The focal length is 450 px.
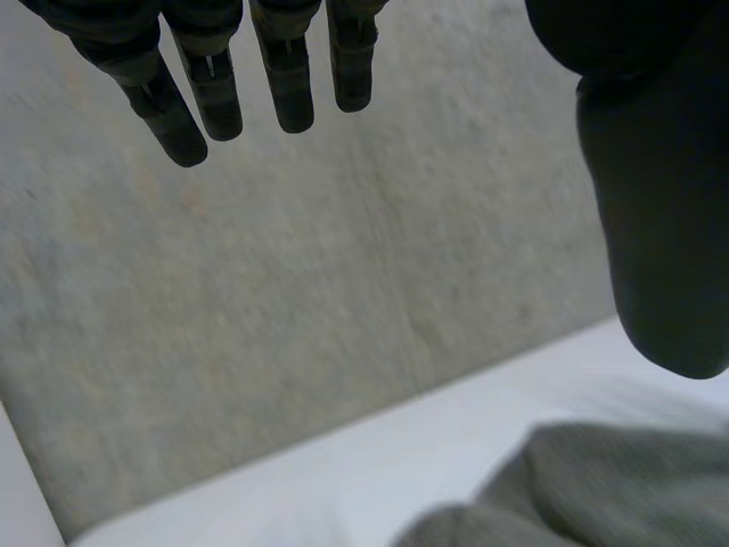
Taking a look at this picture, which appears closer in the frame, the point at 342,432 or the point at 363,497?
the point at 363,497

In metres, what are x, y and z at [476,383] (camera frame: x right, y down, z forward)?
(0.183, 0.175, 0.738)

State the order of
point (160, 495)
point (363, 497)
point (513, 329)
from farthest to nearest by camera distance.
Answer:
point (513, 329)
point (160, 495)
point (363, 497)

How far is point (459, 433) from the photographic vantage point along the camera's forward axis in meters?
0.630

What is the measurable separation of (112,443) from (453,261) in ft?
1.916

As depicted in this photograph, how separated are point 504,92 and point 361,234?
33.6cm

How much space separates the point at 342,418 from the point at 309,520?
18.3cm

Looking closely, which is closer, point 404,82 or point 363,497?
point 363,497

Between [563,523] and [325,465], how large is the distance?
0.372 meters

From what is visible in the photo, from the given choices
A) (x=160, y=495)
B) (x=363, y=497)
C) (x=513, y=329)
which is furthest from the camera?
(x=513, y=329)

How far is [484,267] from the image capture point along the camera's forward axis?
75.3 cm

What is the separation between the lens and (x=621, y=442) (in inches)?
14.55

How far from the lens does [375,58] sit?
2.225 ft

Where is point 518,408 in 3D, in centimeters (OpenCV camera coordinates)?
(22.4, 19.2, 65.1)

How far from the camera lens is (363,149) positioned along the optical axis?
2.254 feet

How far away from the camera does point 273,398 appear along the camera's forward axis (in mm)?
687

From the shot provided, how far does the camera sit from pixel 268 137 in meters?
0.652

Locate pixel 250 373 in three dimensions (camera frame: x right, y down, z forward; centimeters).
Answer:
(-17.5, 14.5, 67.5)

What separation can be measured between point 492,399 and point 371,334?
21.1cm

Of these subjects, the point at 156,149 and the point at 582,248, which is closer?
the point at 156,149

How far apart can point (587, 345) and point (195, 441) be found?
25.68 inches

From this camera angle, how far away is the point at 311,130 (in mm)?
666

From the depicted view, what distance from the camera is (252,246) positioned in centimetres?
66.0
